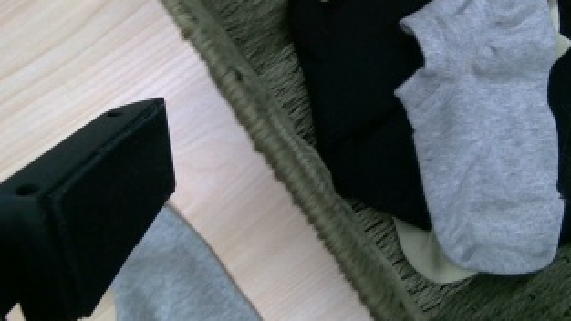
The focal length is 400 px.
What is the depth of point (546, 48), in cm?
18.8
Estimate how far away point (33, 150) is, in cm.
24.2
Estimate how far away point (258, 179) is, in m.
0.233
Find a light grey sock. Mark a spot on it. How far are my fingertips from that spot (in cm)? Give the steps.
Where the fingertips would meet: at (375, 135), depth ≈ 11.2 cm
Light grey sock: at (471, 99), depth ≈ 19.3 cm
Ahead = object depth − fingertip depth = 19.3 − 11.2 = 8.1 cm
Right of the fingertips ≈ 5.5 cm
Down from the fingertips ≈ -1.3 cm
Total distance = √(ahead² + right² + down²) = √(8.1² + 5.5² + (-1.3)²) = 9.9 cm
